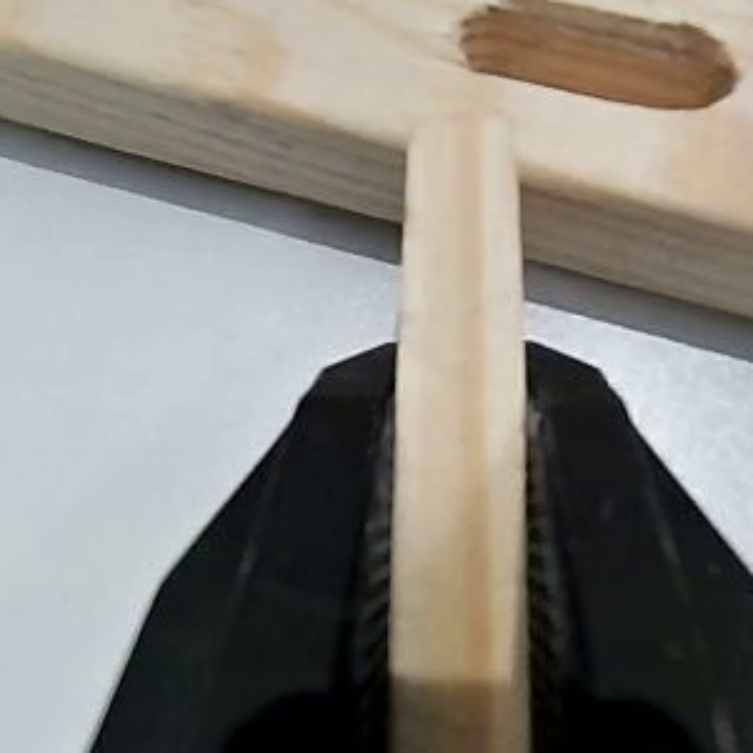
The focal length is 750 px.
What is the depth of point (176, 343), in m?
0.108
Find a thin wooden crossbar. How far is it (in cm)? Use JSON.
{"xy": [461, 296], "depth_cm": 7.6}
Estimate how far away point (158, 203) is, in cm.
11.8
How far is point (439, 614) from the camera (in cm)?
6.4
